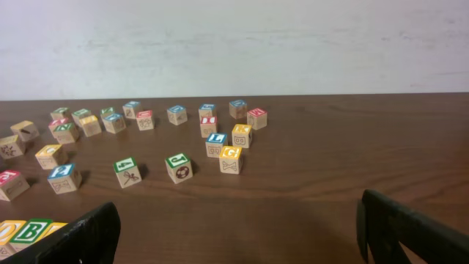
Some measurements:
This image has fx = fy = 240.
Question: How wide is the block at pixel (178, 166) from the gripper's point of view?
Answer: Best guess: 0.034 metres.

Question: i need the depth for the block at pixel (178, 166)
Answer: 0.343 metres.

